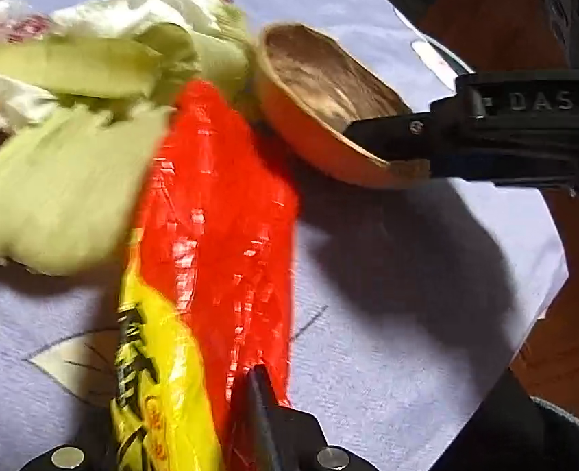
The distance from the crinkled red-and-yellow plastic snack wrapper at (207, 255) to the point at (83, 38) is 9.4cm.
The point at (383, 469) lies at a distance from the point at (281, 191) of about 11.4cm.
Measured point to point, the point at (134, 3) and the point at (336, 5) are 22.3cm apart.
The distance between the lens and the point at (383, 469) is 14.3cm.
In terms of distance to the camera, between the point at (83, 38) and the point at (336, 5) the larger belongs to the point at (336, 5).
The estimated depth of the crinkled red-and-yellow plastic snack wrapper at (207, 255) from the camera is 11.5cm.
Of the point at (310, 168) and the point at (281, 191), the one in front from the camera's view is the point at (281, 191).
